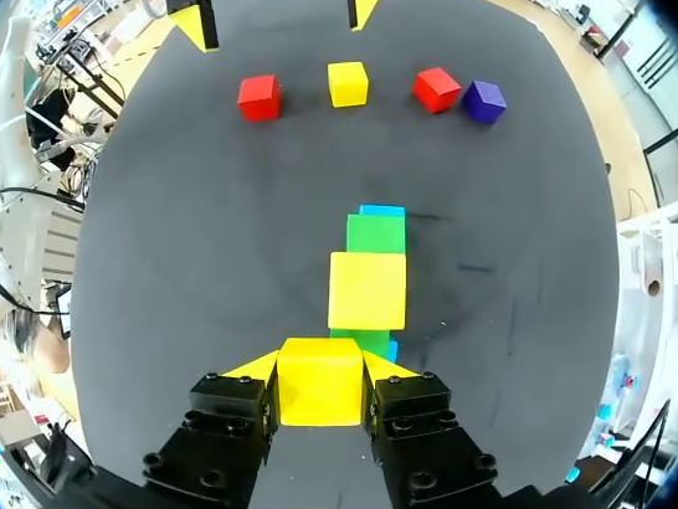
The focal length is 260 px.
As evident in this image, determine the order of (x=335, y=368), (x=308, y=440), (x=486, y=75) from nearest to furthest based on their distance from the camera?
1. (x=335, y=368)
2. (x=308, y=440)
3. (x=486, y=75)

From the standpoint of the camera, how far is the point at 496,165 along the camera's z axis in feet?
0.67

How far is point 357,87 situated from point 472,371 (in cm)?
25.3

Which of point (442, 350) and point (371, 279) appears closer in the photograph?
point (371, 279)

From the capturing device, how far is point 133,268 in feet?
0.62

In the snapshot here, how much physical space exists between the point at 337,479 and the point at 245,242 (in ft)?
0.72

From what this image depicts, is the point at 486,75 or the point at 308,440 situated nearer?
the point at 308,440

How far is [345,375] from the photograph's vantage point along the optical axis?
3.33 inches

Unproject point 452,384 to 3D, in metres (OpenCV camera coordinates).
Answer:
(0.093, 0.104, 0.179)

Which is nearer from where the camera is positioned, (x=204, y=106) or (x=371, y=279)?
(x=371, y=279)

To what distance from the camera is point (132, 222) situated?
19.6 centimetres

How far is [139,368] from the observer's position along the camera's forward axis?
0.581 feet

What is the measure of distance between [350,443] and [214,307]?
0.513ft

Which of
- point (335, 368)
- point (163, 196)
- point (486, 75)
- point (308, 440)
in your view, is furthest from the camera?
point (486, 75)

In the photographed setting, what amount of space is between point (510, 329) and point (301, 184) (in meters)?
0.21

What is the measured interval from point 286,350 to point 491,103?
255mm

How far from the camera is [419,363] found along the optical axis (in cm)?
18.2

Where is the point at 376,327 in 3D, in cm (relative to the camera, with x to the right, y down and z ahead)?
(1.5, 2.8, 9.9)

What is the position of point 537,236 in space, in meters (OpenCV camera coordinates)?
(0.187, -0.018, 0.196)

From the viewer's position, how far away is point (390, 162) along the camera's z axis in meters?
0.20

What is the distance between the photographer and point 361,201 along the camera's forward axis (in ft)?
0.65

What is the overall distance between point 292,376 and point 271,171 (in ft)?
0.55

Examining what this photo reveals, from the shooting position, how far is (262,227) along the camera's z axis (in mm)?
196
